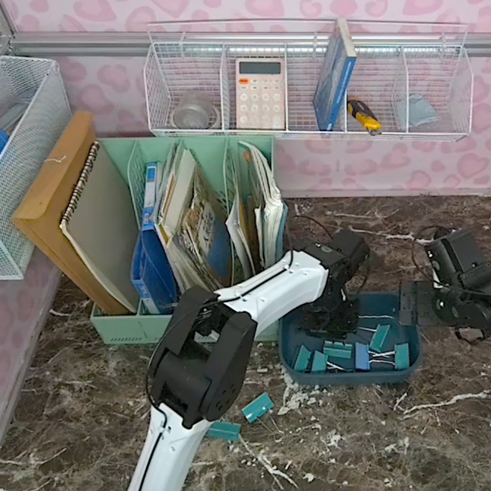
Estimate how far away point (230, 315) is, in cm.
60.2
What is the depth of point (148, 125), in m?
0.91
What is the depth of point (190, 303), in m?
0.59
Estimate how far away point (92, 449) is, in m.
0.88
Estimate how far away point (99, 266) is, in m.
0.90
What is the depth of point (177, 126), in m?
0.98
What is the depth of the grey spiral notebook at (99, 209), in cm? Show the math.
Physical size ≈ 24.1 cm
Opposite edges: (99, 140), (99, 278)
Apparent size = 278 - 140 = 138 px
Focal length ≈ 540 px
Distance from the camera = focal length * physical size / apparent size = 540 * 24.1 / 138 = 94.3 cm
